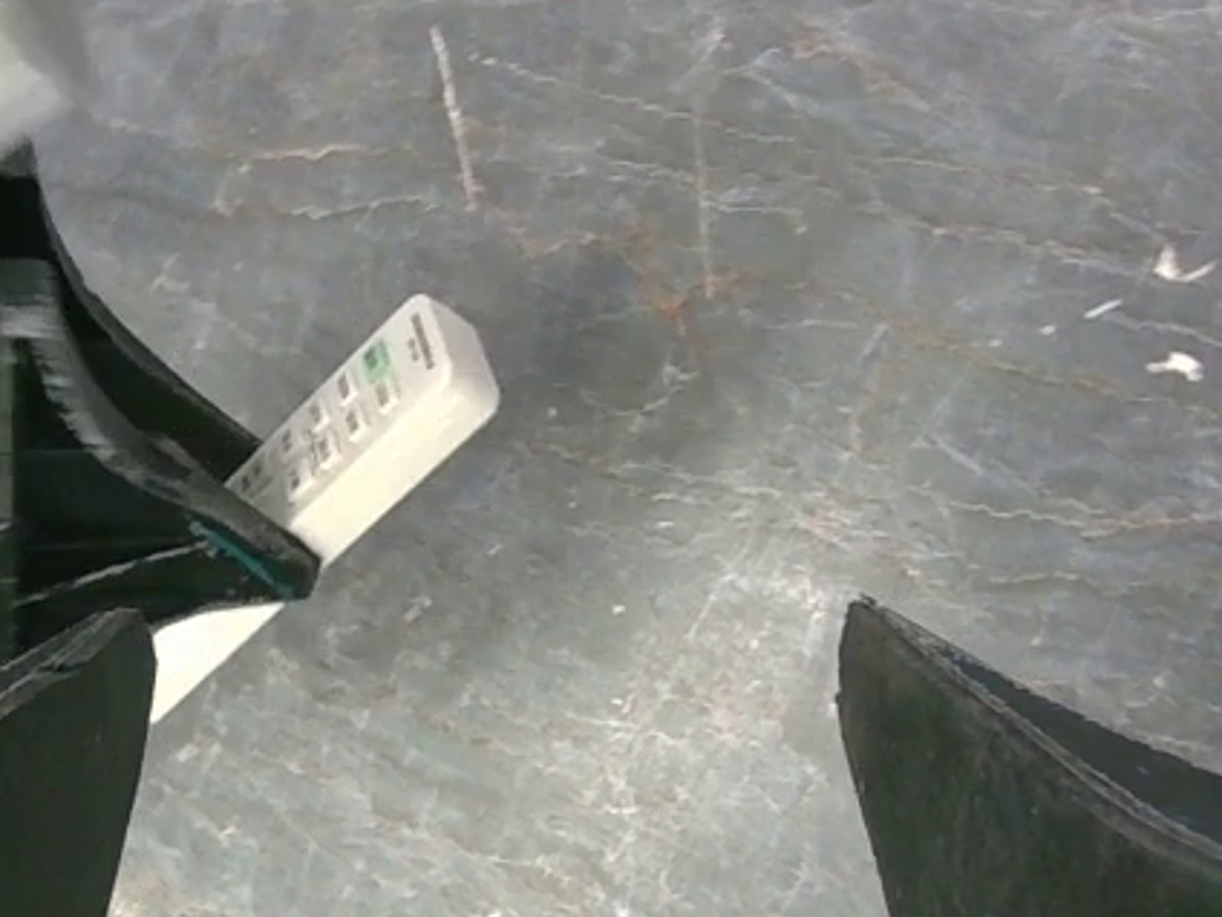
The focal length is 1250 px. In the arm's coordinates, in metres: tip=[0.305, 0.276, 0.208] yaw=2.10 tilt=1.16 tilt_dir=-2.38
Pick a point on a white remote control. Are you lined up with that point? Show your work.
White remote control: pixel (402, 408)
Spot straight below the gripper: (859, 699)
Gap right in the picture ≈ -0.090 m
Gap up in the picture ≈ 0.070 m
Picture right, in the arm's axes = (cos(yaw), sin(yaw)) = (cos(2.10), sin(2.10)) = (-0.505, 0.863)
Picture up, in the arm's axes = (-sin(yaw), cos(yaw)) = (-0.863, -0.505)
Move = gap right × picture right + gap up × picture up = -0.090 × (-0.505, 0.863) + 0.070 × (-0.863, -0.505) = (-0.015, -0.113) m
Goal = tip + move = (0.305, 0.276) + (-0.015, -0.113) = (0.290, 0.163) m
Length of the move = √((-0.015)² + (-0.113)²) = 0.114 m
Lined up (within 0.02 m)? 0.114 ≥ 0.02, so no
